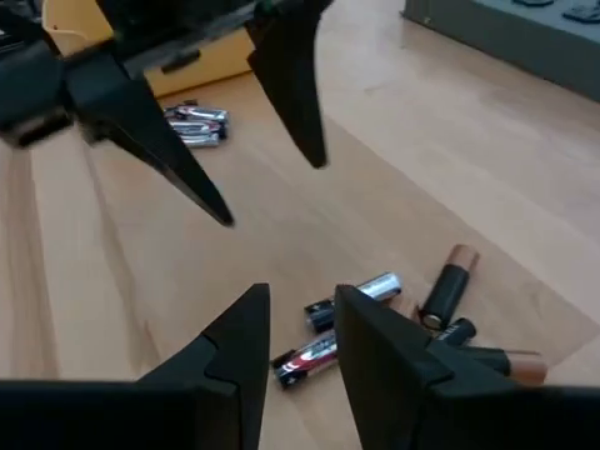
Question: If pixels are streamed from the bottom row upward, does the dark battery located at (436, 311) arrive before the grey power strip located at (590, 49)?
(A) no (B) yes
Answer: (B)

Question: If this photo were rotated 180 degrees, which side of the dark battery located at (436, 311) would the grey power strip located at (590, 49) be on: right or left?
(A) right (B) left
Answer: (B)

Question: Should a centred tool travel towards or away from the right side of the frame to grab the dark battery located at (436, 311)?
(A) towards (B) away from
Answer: (A)

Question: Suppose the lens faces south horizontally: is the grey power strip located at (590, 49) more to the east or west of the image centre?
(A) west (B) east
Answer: (A)

